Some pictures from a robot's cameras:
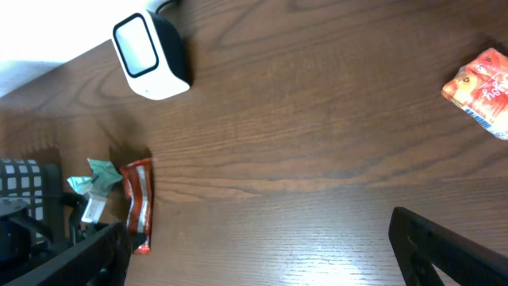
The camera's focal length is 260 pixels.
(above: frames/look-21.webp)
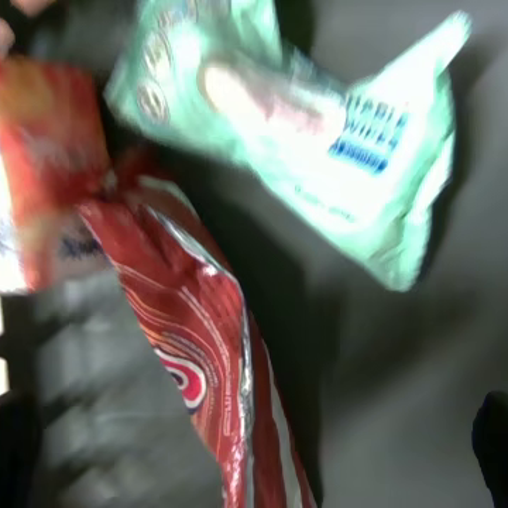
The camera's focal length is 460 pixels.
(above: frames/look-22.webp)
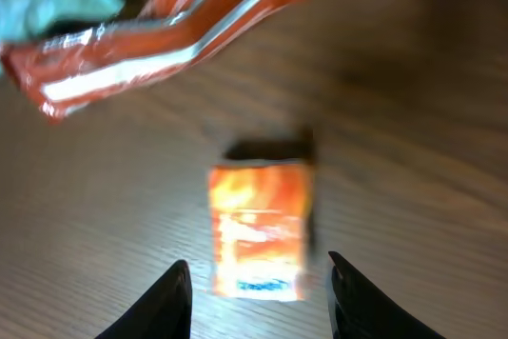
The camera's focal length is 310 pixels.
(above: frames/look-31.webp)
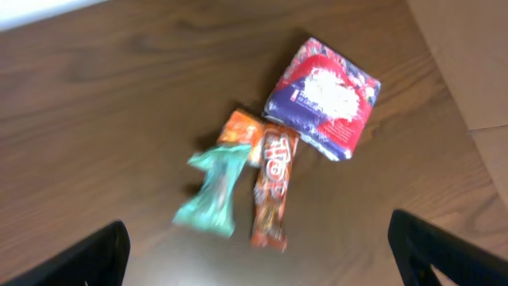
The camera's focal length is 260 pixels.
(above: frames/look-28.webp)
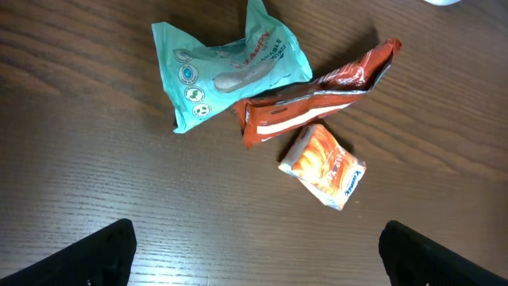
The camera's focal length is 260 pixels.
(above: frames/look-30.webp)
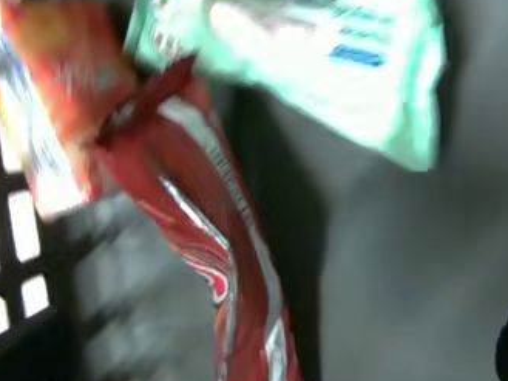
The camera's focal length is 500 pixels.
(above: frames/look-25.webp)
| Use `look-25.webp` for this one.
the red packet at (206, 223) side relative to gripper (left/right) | Left |
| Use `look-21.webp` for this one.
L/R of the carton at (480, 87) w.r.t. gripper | Right |
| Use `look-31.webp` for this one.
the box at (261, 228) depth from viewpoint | 148 mm |
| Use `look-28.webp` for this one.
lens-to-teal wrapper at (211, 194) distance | 331 mm |
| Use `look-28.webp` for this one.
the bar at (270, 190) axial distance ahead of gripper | 223 mm |
